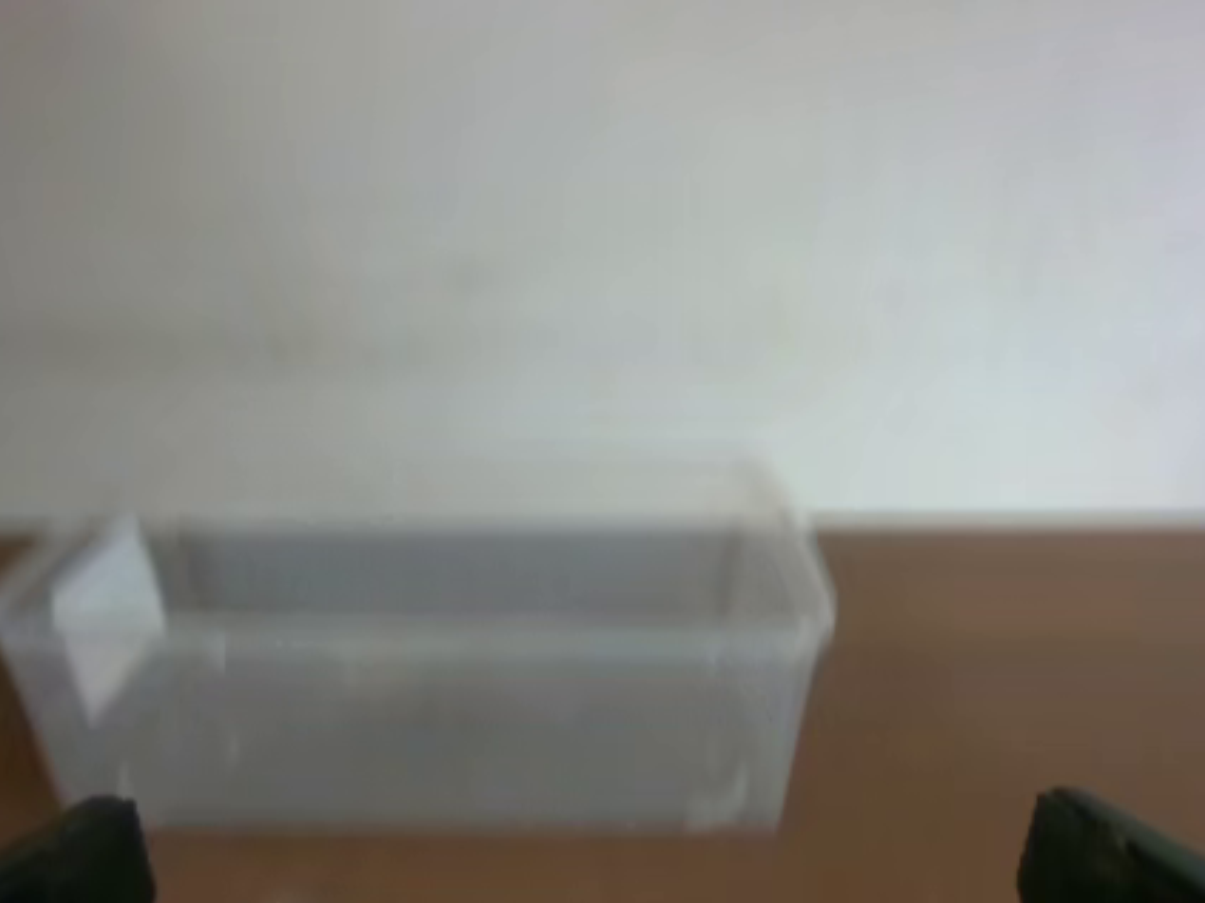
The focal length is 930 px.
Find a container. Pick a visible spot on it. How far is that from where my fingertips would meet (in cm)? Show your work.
Where the fingertips would meet: pixel (583, 842), depth ≈ 9.5 cm
Container: pixel (465, 670), depth ≈ 33.5 cm
Forward = object depth − fingertip depth = 33.5 − 9.5 = 24.0 cm
Right of the fingertips ≈ -4.5 cm
Down from the fingertips ≈ 2.2 cm
Straight-line distance = √(forward² + right² + down²) = √(24.0² + (-4.5)² + 2.2²) = 24.5 cm
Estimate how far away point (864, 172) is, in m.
0.569
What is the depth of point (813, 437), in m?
0.633
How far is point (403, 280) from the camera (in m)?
0.586
